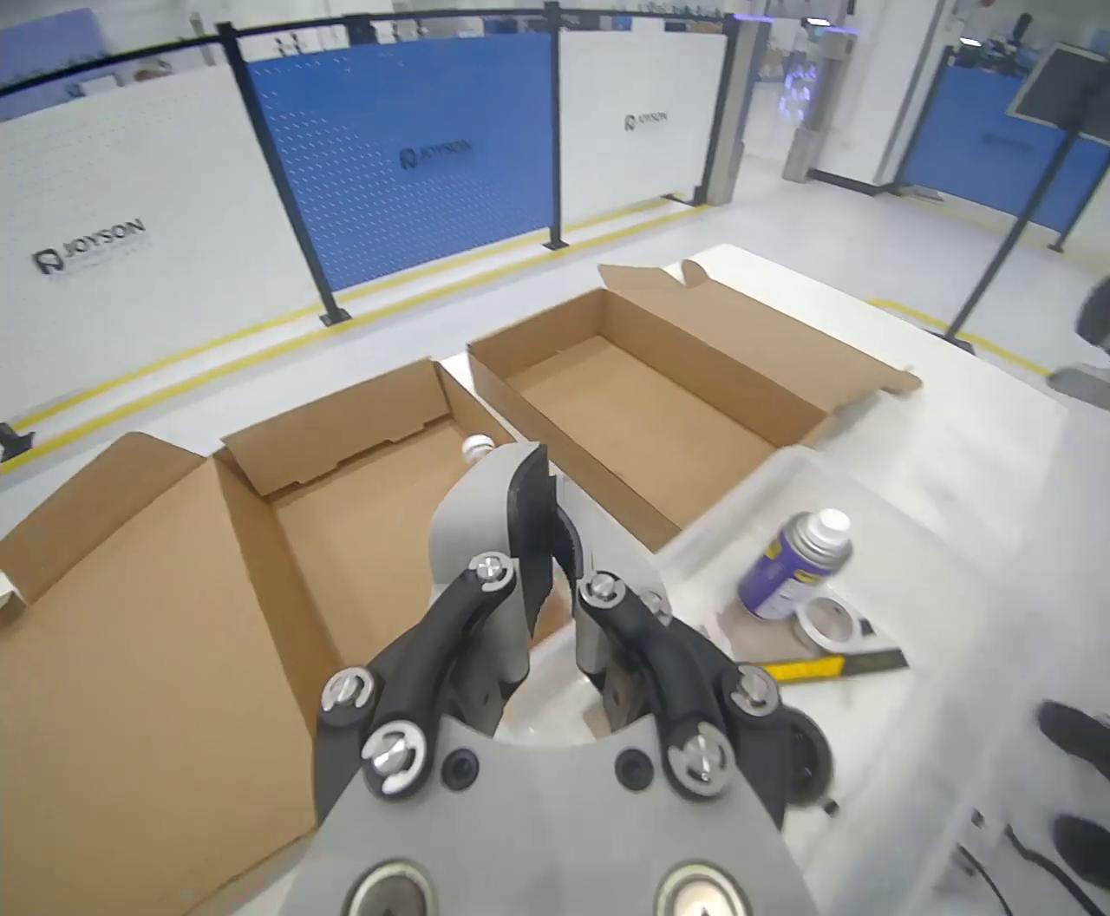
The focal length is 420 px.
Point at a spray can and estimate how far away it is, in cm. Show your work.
Pixel: (811, 548)
Edge pixels: (773, 539), (820, 586)
Size in the image = sqrt((820 - 773)^2 + (586 - 539)^2) = 66 px
True size ≈ 4.1 cm
Distance from the camera = focal length * true size / size in the image = 420 * 4.1 / 66 = 26.1 cm
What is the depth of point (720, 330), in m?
0.507
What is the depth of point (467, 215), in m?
2.336
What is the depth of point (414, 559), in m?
0.360
